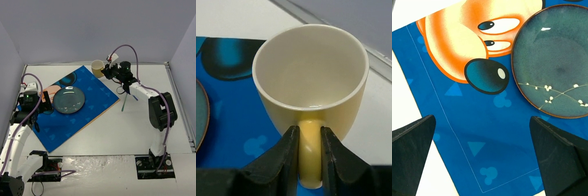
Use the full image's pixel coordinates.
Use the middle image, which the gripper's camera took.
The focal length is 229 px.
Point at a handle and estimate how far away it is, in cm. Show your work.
Pixel: (310, 161)
Edges: (310, 119), (310, 188)
Apparent size = 188 - 119 = 69 px
Actual size ≈ 3.8 cm
Distance = focal length · actual size / apparent size = 229 · 3.8 / 69 = 12.6 cm
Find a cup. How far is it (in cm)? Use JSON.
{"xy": [310, 71], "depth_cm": 19.6}
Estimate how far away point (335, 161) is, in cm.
8.6
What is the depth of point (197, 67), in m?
0.398
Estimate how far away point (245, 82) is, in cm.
38.5
